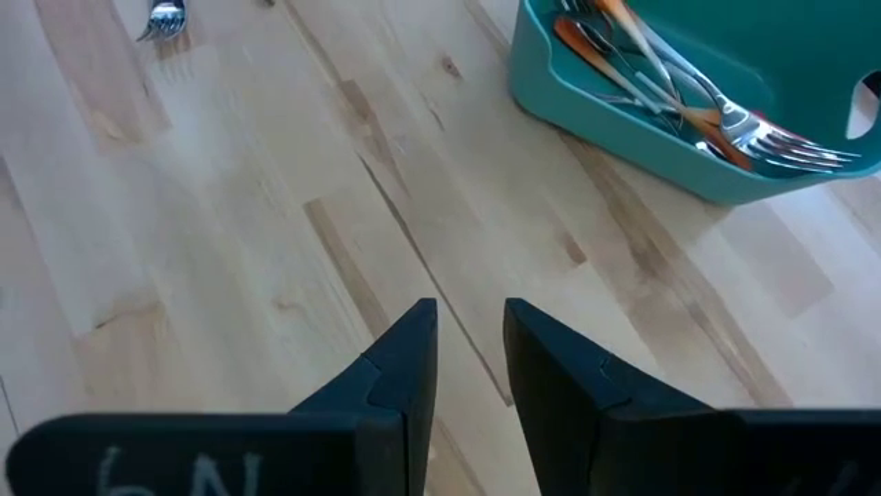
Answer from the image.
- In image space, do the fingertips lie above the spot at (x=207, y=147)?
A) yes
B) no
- B
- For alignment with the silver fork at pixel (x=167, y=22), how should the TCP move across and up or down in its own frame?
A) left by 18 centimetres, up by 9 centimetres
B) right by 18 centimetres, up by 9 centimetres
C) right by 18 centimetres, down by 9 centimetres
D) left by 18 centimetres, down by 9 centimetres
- A
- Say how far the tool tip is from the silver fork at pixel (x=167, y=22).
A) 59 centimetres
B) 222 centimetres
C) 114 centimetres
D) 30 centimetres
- D
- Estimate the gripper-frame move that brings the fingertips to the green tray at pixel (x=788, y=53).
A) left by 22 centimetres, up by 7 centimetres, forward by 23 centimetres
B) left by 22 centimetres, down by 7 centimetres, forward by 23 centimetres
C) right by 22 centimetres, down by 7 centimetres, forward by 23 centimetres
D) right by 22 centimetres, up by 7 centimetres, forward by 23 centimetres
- D
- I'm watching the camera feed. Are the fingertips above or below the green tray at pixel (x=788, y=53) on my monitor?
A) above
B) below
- B
